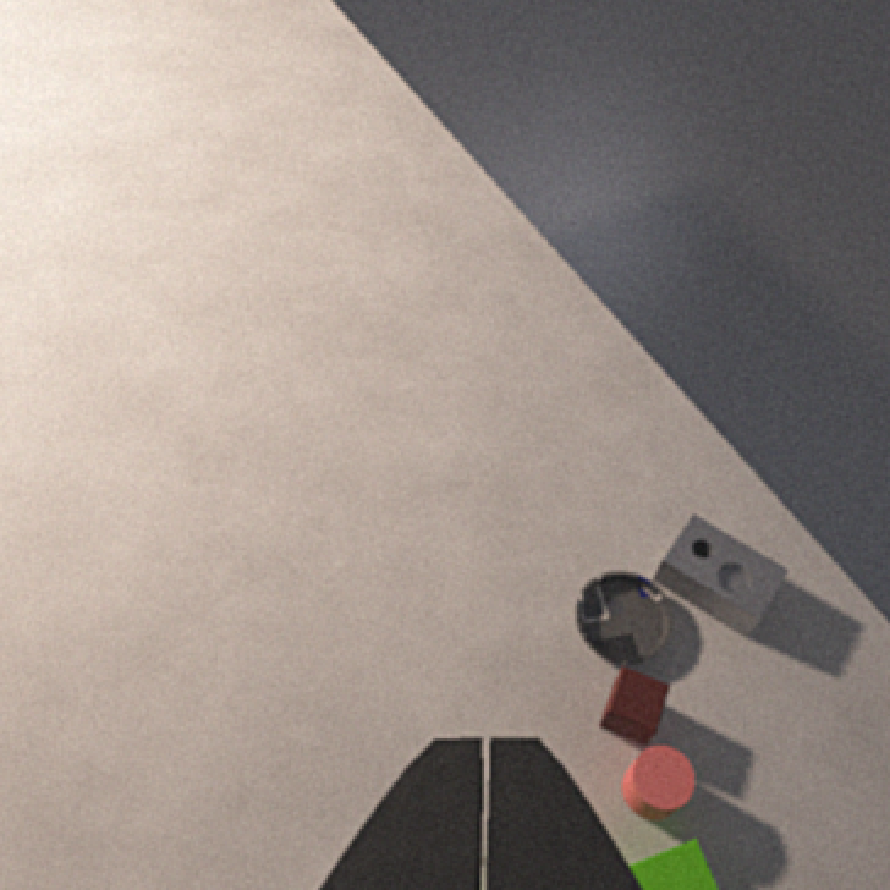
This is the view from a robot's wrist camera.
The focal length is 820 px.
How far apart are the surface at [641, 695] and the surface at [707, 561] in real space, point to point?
10.0 cm
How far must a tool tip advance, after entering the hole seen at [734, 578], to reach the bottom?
0.4 cm
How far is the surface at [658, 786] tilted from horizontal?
0 deg
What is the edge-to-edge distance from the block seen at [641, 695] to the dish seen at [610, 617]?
1.0 cm
